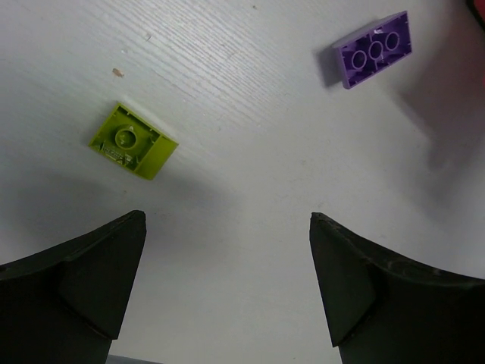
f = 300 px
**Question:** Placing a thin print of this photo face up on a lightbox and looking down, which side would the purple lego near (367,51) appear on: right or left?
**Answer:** right

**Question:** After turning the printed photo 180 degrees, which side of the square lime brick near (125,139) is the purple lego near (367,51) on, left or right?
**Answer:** left

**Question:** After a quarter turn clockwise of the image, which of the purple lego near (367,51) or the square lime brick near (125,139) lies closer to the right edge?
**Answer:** the purple lego

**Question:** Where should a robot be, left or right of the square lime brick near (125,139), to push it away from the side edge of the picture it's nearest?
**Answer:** left

